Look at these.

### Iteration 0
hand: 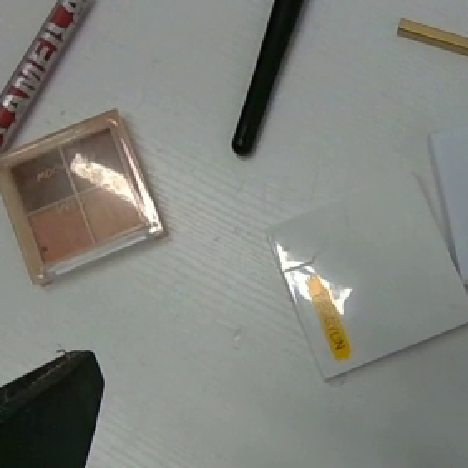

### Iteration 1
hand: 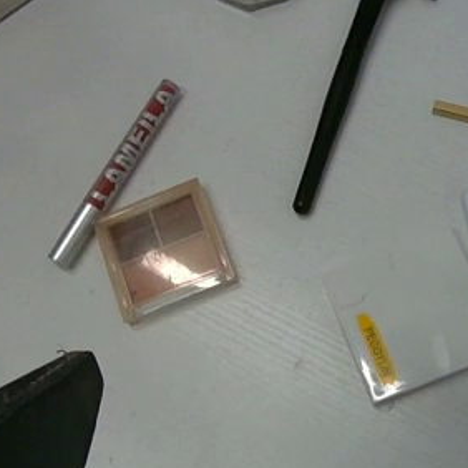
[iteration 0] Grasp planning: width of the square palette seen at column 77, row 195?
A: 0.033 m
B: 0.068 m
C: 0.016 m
B
